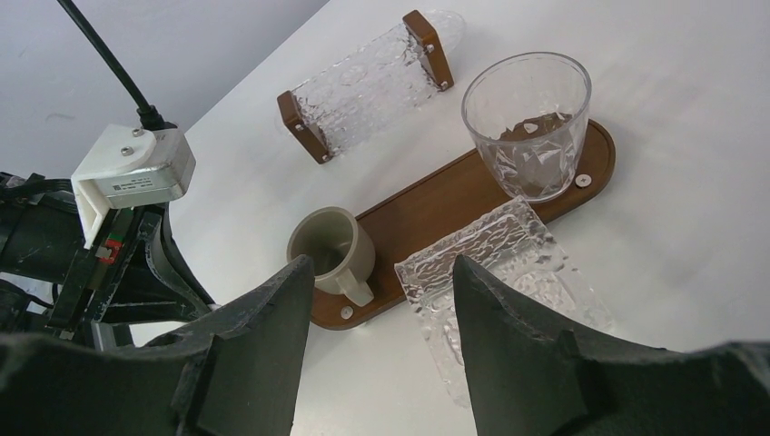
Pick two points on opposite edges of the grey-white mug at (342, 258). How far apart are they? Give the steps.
Real size ≈ 7.5 cm
Endpoints: (301, 222), (366, 279)
Size in pixels = √((366 - 301)² + (279 - 222)²) = 86 px
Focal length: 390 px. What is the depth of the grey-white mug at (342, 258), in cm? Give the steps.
Depth = focal length × real size / size in pixels = 390 × 7.5 / 86 = 34.0 cm
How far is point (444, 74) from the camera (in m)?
0.45
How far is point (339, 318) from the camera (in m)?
0.34
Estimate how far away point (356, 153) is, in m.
0.47
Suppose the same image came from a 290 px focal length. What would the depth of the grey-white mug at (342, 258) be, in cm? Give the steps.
Depth = focal length × real size / size in pixels = 290 × 7.5 / 86 = 25.3 cm
